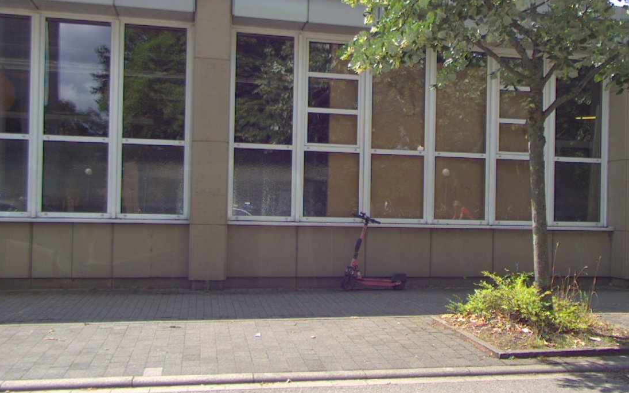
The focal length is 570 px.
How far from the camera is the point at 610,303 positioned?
8229mm

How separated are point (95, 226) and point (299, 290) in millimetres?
3274

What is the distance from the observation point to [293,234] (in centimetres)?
933

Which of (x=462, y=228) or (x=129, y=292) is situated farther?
(x=462, y=228)

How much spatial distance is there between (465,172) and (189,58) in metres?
5.15

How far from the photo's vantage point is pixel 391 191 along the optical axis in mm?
9909

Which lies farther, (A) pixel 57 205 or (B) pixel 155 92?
(B) pixel 155 92

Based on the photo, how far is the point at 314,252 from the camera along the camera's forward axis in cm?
939

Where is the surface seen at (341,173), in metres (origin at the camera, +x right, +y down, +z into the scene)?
(0.47, -0.38, 9.76)

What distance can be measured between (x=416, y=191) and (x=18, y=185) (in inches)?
271

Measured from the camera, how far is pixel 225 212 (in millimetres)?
9263

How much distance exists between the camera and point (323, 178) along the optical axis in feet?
31.9

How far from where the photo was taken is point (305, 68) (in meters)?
9.51

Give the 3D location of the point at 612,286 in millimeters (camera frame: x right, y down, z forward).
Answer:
(5157, 1488, 9814)

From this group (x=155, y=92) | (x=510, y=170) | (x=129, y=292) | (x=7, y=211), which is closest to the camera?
(x=129, y=292)

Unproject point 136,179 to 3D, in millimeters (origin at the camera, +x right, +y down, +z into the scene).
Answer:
(-2872, -256, 9097)

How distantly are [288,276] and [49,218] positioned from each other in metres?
3.81

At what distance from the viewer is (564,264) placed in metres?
10.3

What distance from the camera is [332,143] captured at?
9605 millimetres

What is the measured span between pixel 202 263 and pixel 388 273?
119 inches

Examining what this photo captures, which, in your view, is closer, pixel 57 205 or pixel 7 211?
pixel 7 211

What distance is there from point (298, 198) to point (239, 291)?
1930mm

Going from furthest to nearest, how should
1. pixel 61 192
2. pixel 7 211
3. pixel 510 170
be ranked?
pixel 510 170 → pixel 61 192 → pixel 7 211
